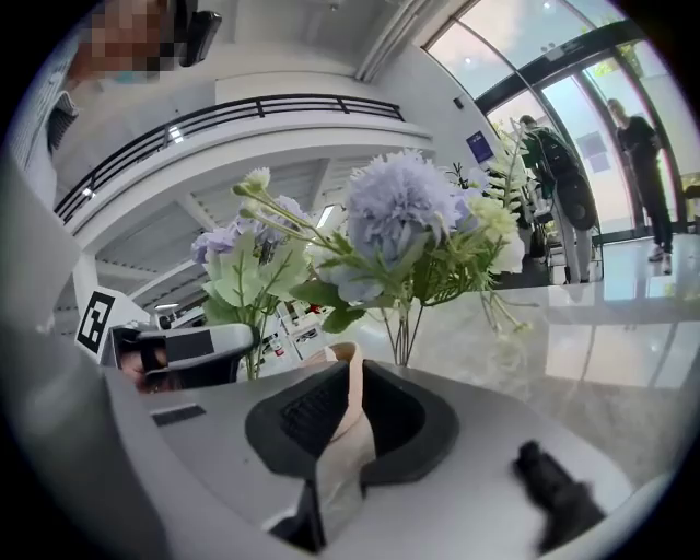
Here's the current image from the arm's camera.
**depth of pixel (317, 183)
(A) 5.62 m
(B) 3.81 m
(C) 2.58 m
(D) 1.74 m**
(C)

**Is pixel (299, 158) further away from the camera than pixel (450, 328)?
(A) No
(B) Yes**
(B)

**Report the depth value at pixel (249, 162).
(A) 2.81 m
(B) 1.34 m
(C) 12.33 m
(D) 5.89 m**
(B)

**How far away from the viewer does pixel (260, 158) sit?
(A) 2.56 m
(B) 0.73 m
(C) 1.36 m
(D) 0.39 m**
(C)

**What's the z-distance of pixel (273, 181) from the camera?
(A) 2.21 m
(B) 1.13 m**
(A)

